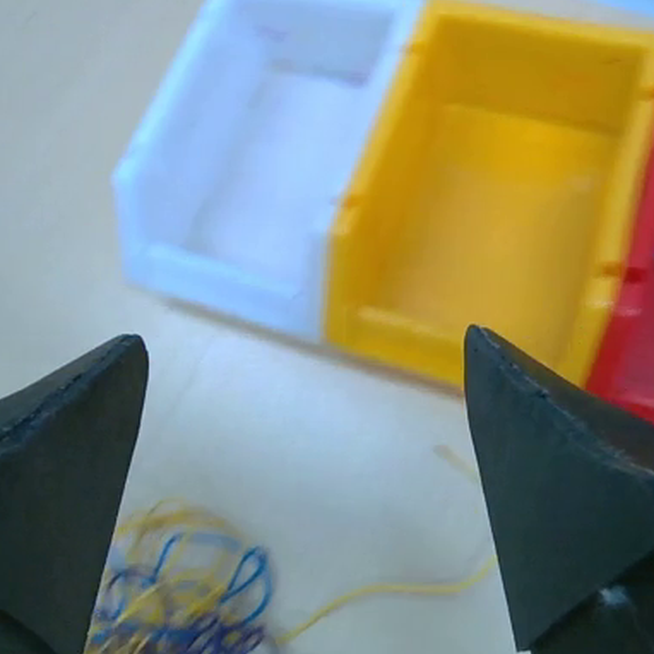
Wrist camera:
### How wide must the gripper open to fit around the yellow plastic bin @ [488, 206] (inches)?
4.7 in

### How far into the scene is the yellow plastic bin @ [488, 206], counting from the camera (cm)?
37.4 cm

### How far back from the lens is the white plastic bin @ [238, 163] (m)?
0.420 m

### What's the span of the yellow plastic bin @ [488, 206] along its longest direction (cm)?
18.0 cm

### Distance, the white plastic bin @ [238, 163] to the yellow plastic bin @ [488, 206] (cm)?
15.4 cm

